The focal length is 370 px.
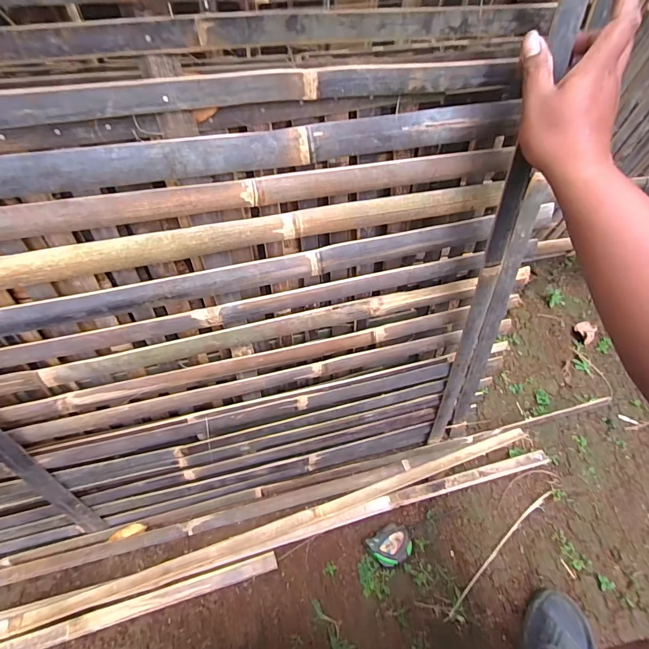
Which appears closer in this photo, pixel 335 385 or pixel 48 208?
pixel 48 208

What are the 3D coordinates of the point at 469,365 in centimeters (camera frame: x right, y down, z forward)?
(26.4, 7.5, 67.4)

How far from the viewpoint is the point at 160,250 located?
396 millimetres

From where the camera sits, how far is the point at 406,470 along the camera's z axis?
2.517ft

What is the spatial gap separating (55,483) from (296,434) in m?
0.377

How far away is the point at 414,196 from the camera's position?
44.2 centimetres

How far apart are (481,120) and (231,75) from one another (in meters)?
0.269

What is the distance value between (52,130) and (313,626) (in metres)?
0.796

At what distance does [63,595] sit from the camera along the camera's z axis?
62.5cm

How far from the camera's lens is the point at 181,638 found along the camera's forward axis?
62.2 centimetres

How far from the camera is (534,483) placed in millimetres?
798

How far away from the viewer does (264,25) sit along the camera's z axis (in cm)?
30.5

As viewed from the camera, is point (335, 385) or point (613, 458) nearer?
point (335, 385)

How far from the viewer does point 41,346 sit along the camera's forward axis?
1.406 feet

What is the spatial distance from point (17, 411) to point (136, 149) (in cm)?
38.9

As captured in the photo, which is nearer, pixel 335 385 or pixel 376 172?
pixel 376 172

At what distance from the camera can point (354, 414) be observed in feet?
2.136

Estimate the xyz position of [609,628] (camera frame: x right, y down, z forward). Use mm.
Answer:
(511, 546, 663)

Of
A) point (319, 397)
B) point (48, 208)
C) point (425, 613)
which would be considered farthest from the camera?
point (425, 613)

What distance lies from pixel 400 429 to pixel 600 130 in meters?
0.575

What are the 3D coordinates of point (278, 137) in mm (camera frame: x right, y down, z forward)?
(-44, -181, 359)

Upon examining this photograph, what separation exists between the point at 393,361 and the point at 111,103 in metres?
0.551

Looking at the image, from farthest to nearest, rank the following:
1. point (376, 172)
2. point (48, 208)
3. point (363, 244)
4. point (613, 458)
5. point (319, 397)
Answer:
point (613, 458) > point (319, 397) > point (363, 244) > point (376, 172) > point (48, 208)
